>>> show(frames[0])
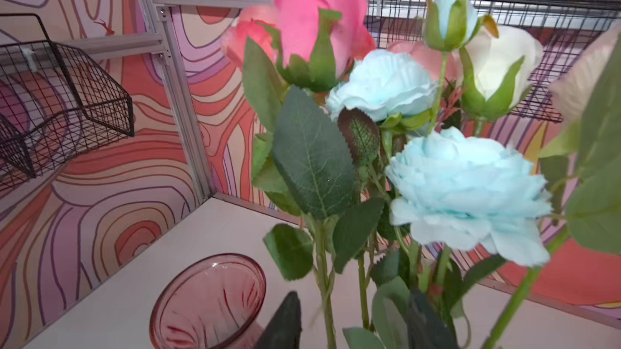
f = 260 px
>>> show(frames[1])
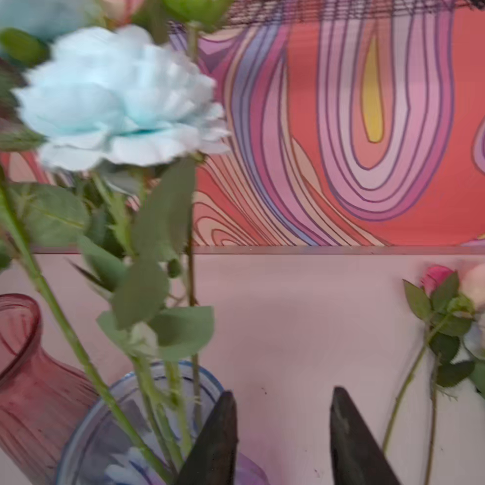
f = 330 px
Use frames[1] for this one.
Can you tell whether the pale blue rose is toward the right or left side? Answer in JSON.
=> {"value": "left"}
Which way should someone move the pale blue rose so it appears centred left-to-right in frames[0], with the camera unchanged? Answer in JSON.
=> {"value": "left"}
